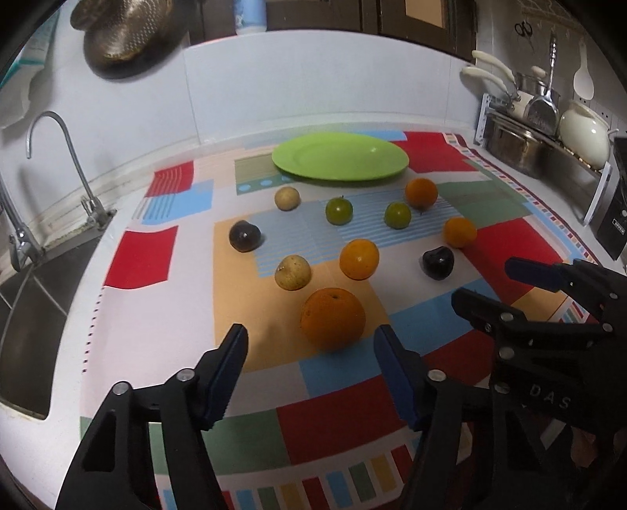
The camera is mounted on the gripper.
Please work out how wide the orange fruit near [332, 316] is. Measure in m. It measures about 0.039 metres.
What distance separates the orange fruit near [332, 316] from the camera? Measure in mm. Approximately 137 millimetres.
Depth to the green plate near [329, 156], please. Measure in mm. About 375 millimetres.
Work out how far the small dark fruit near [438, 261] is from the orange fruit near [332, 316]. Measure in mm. They're about 107 millimetres apart.
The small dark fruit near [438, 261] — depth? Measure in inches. I'd estimate 7.0 inches.
